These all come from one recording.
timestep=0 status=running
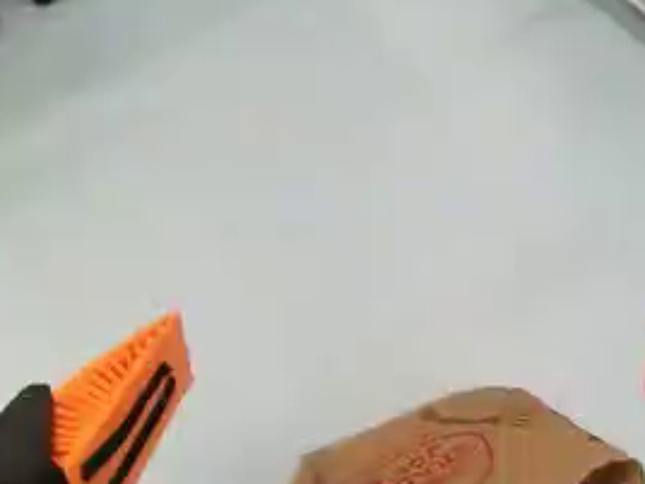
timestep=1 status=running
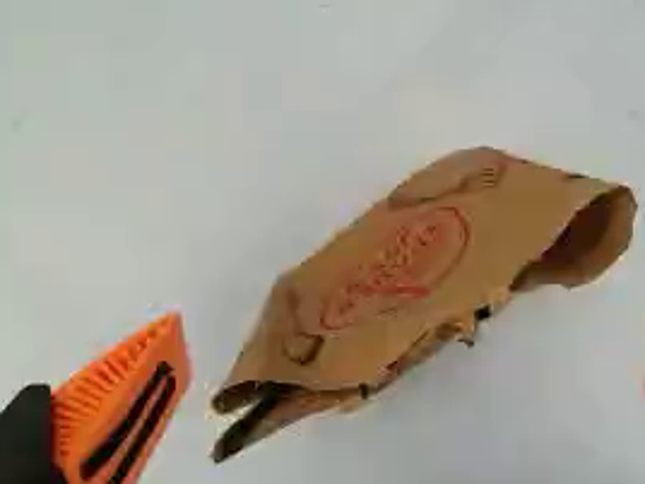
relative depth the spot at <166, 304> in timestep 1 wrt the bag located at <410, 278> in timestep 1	10.2 inches
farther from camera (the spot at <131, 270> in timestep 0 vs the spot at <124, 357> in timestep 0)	the spot at <131, 270> in timestep 0
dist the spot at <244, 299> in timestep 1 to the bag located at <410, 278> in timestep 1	12.0 inches
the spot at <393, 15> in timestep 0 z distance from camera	44.6 inches
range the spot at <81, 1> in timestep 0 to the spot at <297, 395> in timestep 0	37.8 inches
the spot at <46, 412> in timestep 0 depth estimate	5.7 inches
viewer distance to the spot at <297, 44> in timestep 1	31.0 inches
